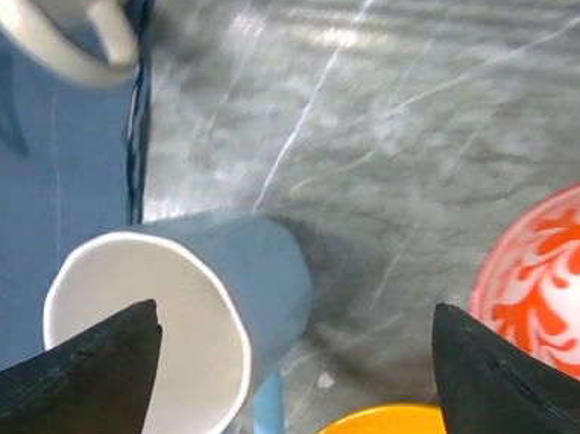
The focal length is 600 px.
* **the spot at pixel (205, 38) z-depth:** 30.6 centimeters
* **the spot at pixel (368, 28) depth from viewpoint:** 28.0 centimeters
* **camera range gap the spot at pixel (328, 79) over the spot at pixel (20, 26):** 6.1 centimeters
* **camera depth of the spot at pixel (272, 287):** 23.7 centimeters
